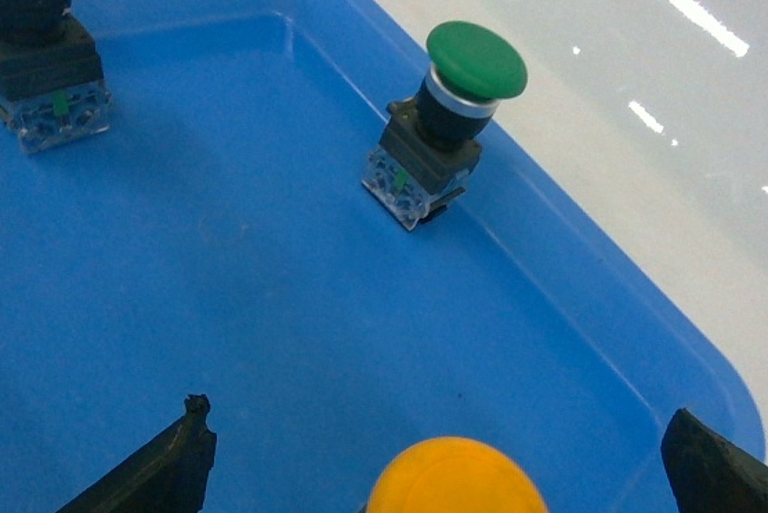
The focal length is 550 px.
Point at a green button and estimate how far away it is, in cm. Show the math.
Position in the image: (477, 60)
Endpoints: (428, 47), (527, 76)
Size in the image = √((527 - 428)² + (76 - 47)²) = 103 px
Actual size ≈ 3.6 cm
Depth = focal length × actual size / size in the image = 550 × 3.6 / 103 = 19.2 cm
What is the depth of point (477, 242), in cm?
25.1
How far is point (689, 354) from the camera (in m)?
0.220
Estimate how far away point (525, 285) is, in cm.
24.7
